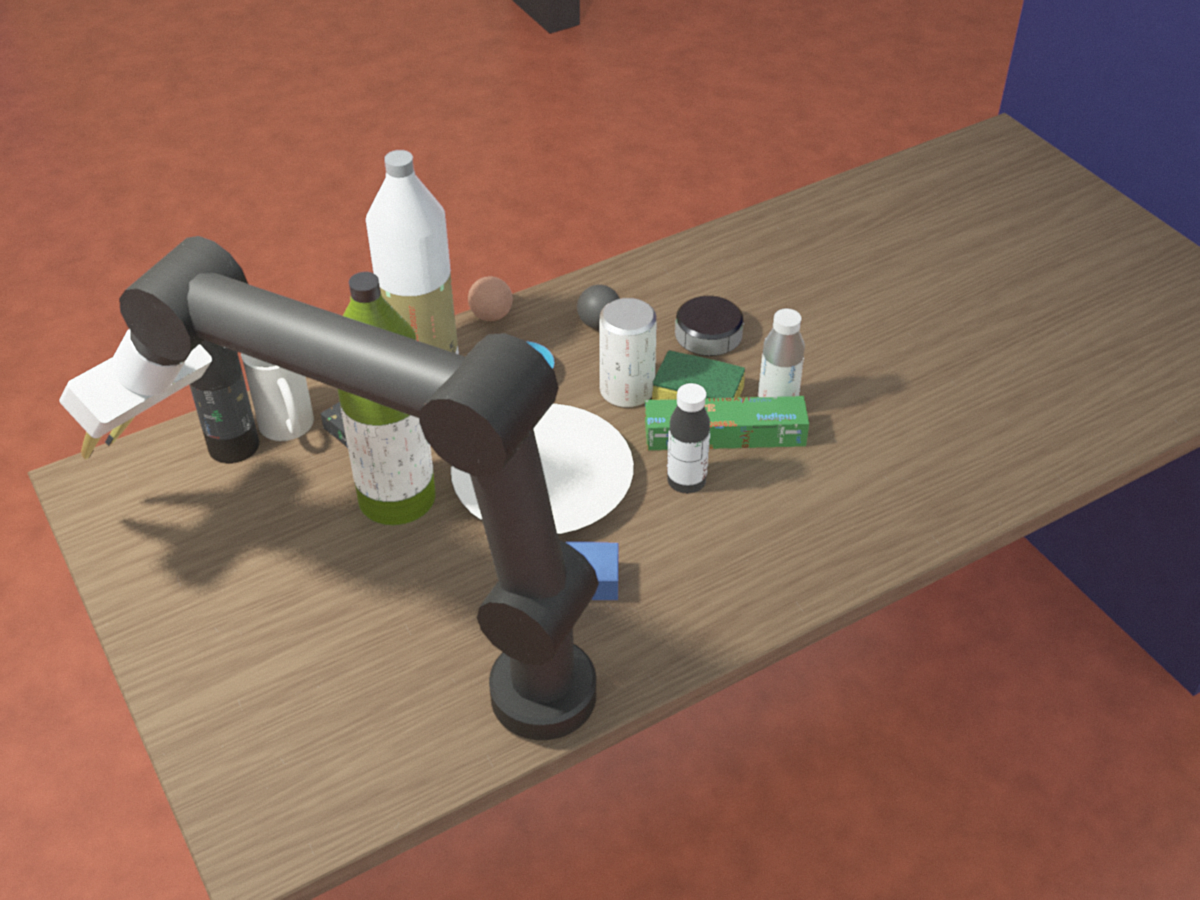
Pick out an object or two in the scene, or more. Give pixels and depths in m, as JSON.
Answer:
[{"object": "mug", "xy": [278, 400], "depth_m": 1.643}, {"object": "bottle", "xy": [688, 441], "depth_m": 1.567}]

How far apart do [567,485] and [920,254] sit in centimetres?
63.9

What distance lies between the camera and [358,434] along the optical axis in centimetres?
150.1

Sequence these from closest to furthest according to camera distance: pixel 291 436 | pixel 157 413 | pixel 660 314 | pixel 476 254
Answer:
1. pixel 291 436
2. pixel 660 314
3. pixel 157 413
4. pixel 476 254

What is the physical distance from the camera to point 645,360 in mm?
1677

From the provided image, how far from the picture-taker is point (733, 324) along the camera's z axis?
5.844 feet

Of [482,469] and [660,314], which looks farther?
[660,314]

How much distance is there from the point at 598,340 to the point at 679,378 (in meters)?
0.149

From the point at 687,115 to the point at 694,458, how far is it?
6.875 ft

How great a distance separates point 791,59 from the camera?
3692 millimetres

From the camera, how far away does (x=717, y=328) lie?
1.776 metres

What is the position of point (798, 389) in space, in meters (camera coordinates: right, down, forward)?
(0.236, -0.072, 1.697)

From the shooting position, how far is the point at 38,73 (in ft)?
11.994

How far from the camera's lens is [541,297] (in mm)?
1875

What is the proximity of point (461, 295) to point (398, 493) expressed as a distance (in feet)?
4.956

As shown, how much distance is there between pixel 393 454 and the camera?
151.7 centimetres

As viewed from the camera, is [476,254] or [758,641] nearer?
[758,641]

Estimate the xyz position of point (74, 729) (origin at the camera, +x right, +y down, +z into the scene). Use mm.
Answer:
(-832, 442, 2263)
